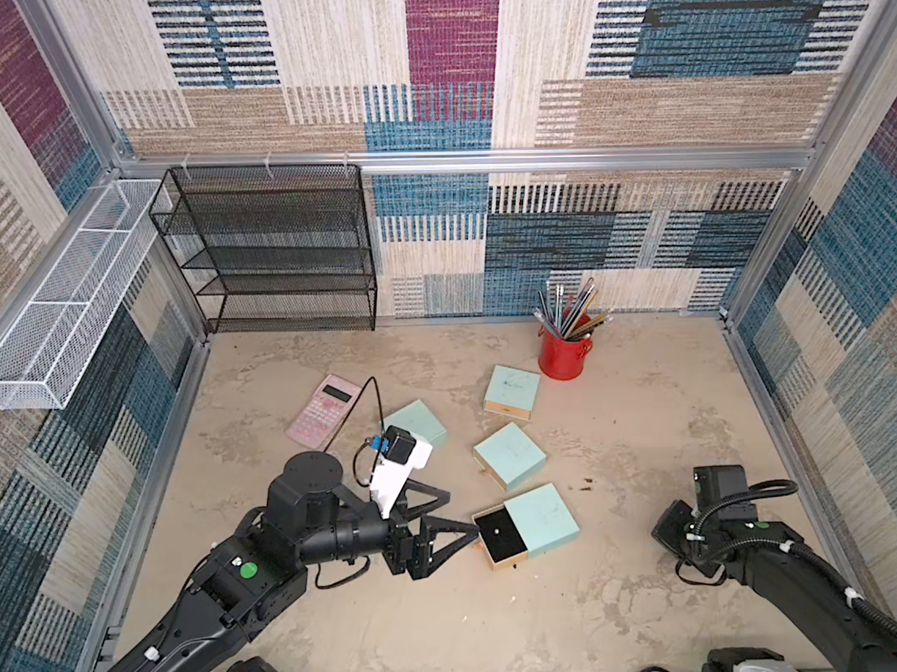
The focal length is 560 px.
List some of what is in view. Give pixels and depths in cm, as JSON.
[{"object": "red pencil cup", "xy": [562, 359], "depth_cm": 111.2}, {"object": "middle mint jewelry box", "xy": [509, 456], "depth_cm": 97.6}, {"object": "back mint jewelry box", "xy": [510, 391], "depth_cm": 107.3}, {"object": "pencils bundle in cup", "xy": [570, 319], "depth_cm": 109.0}, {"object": "black wire shelf rack", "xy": [274, 243], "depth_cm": 110.8}]
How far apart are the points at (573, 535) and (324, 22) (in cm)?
86.0
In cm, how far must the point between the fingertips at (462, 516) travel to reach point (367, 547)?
12.5
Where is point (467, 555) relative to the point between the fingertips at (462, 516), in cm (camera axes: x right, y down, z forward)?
1.5, 12.4, 23.7
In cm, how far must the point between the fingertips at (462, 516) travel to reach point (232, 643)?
27.8
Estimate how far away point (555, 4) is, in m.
0.783
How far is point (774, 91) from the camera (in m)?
0.893
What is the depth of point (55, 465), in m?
0.807
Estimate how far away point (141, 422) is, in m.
1.038
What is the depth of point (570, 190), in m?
1.039
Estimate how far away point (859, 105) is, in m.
0.879
